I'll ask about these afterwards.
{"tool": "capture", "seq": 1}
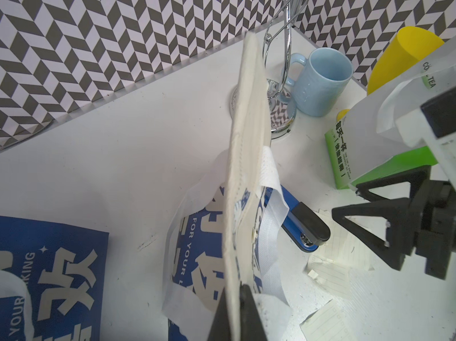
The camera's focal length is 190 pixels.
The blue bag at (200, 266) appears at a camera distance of 13.6 centimetres.
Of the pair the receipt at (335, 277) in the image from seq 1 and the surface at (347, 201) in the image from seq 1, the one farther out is the surface at (347, 201) in the image from seq 1.
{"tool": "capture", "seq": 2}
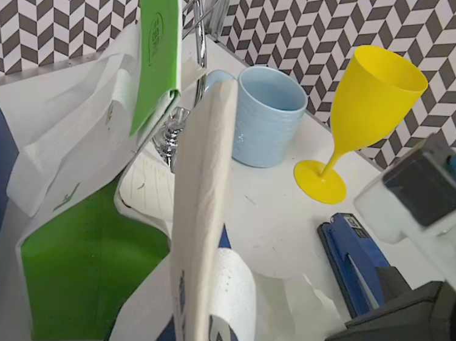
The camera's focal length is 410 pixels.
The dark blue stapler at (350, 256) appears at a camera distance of 47.7 centimetres.
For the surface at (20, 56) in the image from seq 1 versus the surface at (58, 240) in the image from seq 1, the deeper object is the surface at (20, 56) in the image from seq 1.
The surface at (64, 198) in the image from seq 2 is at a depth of 21.9 centimetres.
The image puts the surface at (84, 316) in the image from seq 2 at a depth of 31.0 centimetres.
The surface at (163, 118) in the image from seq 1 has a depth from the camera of 42.2 centimetres.
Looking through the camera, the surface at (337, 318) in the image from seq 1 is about 28.5 centimetres away.
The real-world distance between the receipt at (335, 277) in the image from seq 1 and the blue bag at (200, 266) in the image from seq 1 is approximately 28.4 centimetres.
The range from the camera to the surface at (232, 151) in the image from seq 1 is 8.2 centimetres.
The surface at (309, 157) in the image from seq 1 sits 40.9 centimetres from the camera.
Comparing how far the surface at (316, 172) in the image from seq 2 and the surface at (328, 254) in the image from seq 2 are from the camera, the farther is the surface at (316, 172) in the image from seq 2.
